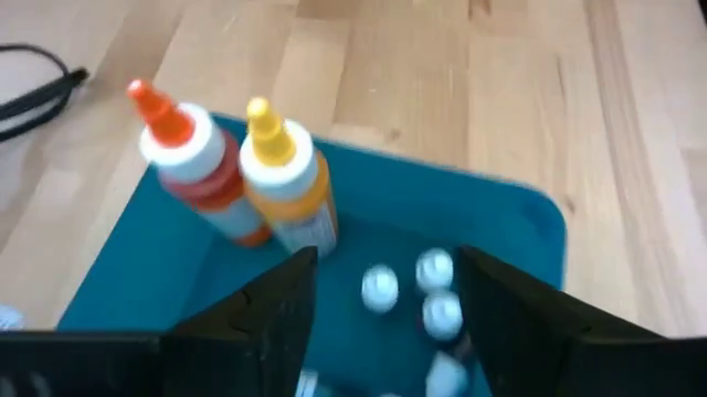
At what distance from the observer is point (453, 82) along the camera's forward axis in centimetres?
26.5

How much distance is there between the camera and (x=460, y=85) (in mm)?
264

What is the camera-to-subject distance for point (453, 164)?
0.779 ft

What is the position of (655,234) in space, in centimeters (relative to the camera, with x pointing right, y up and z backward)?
(18.2, -1.9, -21.5)

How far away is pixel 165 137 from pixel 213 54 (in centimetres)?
18.9

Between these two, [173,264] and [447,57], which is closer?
[173,264]

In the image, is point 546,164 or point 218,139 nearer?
point 218,139

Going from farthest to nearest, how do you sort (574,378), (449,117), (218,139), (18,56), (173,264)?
(18,56) > (449,117) > (173,264) > (218,139) > (574,378)

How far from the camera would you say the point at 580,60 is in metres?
0.272

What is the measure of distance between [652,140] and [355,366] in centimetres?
24.6

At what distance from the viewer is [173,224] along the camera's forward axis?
21.4 centimetres

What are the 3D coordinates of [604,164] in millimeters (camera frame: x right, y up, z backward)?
(164, 25, -235)

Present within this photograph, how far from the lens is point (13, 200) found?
23.3cm

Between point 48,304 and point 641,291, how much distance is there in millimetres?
343

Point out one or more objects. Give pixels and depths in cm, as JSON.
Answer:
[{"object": "orange-tipped red bottle", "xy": [198, 165], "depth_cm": 13.5}]

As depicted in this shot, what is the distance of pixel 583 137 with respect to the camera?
0.244 meters

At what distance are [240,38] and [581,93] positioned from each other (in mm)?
266

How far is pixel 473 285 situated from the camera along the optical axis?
0.093 meters
